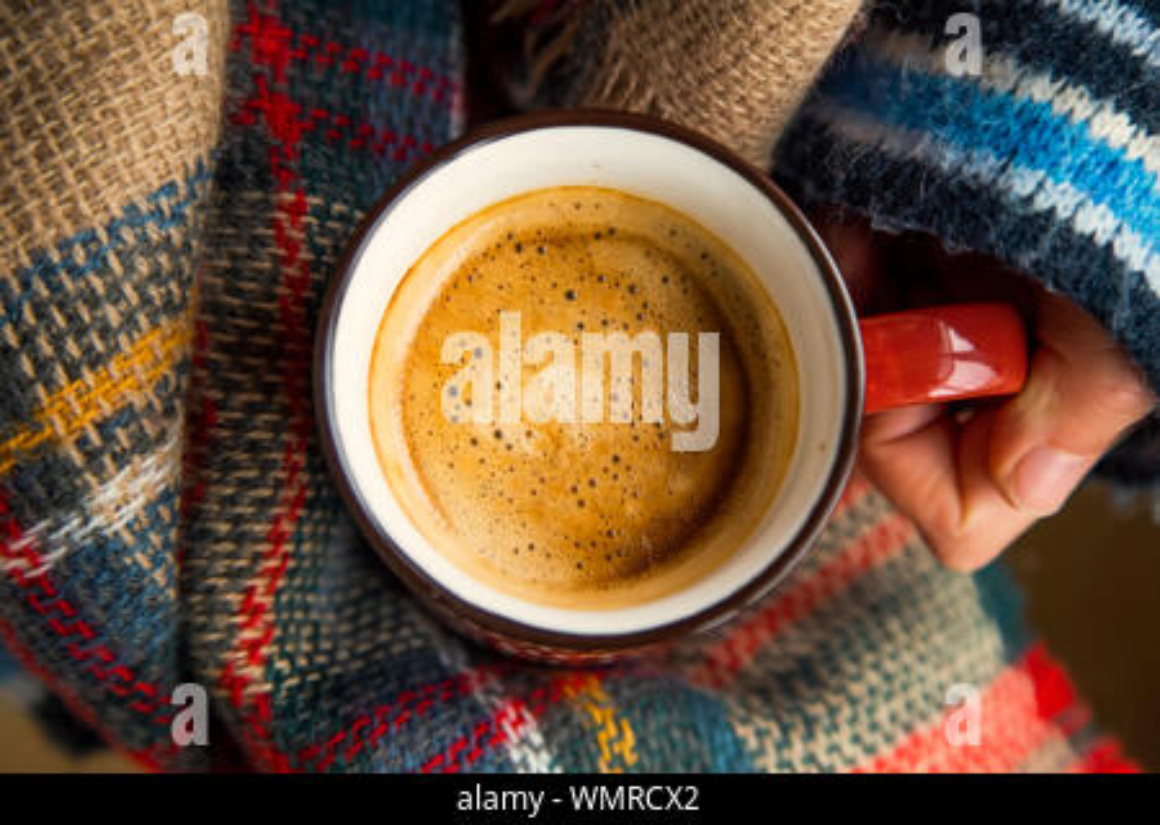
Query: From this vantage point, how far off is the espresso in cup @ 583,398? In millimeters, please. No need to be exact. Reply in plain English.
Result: Around 308 mm.
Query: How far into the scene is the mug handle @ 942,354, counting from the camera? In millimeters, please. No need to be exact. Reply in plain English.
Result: Depth: 290 mm.
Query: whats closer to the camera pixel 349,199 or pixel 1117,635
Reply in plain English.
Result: Pixel 349,199, by the look of it.
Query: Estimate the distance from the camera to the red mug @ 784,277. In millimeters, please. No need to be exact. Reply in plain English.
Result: Looks like 295 mm.
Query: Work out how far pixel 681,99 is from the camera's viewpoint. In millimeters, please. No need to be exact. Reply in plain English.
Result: It's 320 mm away.
